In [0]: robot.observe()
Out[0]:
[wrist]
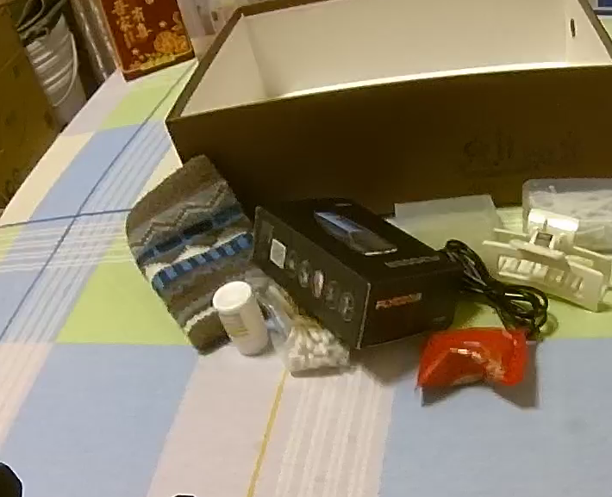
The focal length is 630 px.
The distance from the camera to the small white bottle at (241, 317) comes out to 16 in.
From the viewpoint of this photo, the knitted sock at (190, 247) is 19 in away.
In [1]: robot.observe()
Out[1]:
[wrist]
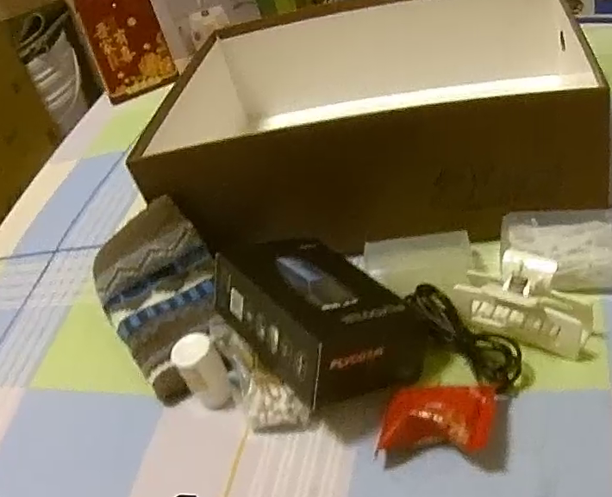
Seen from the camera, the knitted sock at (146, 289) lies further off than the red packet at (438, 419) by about 6 in.
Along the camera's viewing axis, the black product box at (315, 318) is 14 in out.
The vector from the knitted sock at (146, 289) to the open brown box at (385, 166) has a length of 8 in.
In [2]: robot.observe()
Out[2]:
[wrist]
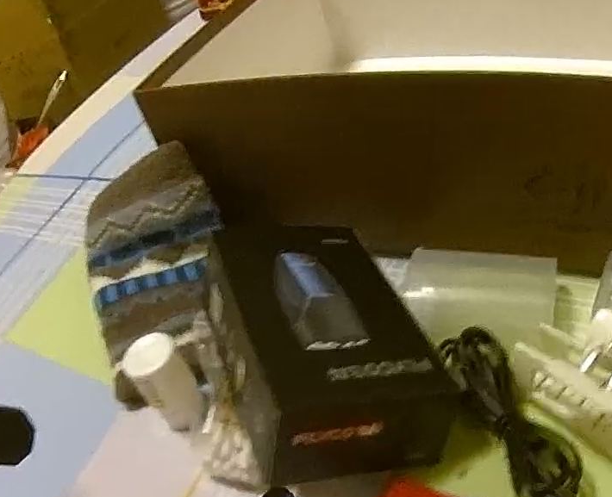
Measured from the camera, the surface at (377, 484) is 10 in away.
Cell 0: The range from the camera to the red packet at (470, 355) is 14 in.
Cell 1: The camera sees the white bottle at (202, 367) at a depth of 15 in.
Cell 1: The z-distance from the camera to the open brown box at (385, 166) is 17 in.
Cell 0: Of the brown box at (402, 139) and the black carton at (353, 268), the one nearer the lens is the black carton.
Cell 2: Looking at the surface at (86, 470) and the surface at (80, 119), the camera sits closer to the surface at (86, 470).
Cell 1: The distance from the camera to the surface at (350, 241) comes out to 19 in.
